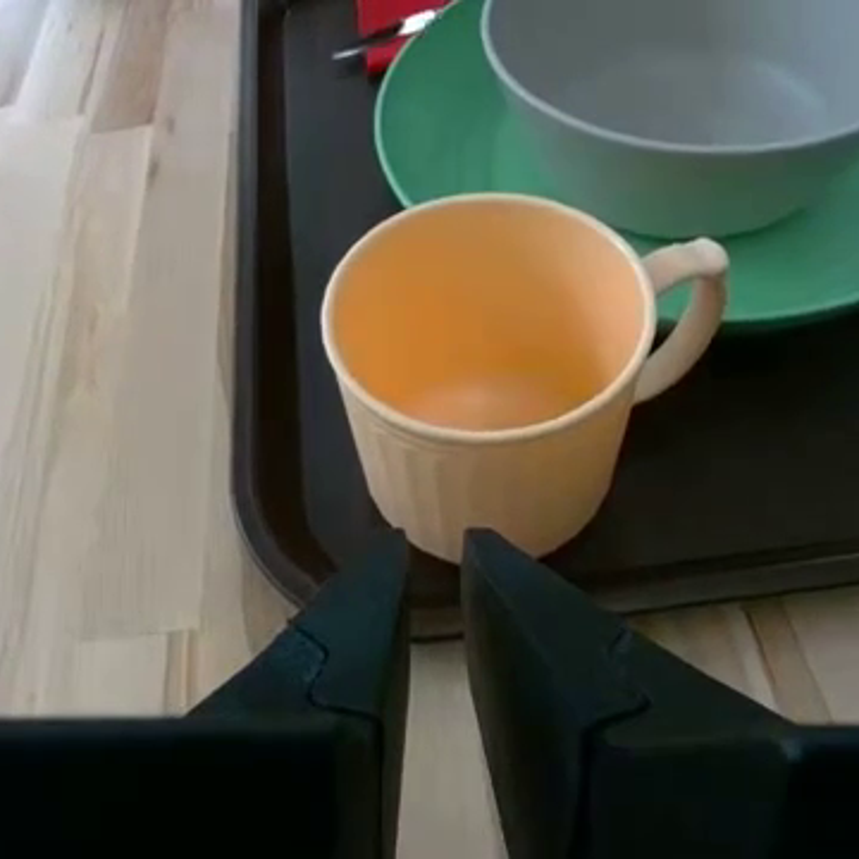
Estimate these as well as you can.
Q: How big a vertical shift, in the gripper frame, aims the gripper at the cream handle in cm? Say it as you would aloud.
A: up: three centimetres
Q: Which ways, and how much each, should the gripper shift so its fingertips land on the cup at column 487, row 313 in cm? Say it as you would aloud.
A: right: three centimetres; up: one centimetre; forward: fifteen centimetres
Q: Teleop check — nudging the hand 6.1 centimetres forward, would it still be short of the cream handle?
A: yes
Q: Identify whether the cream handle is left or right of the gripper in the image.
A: right
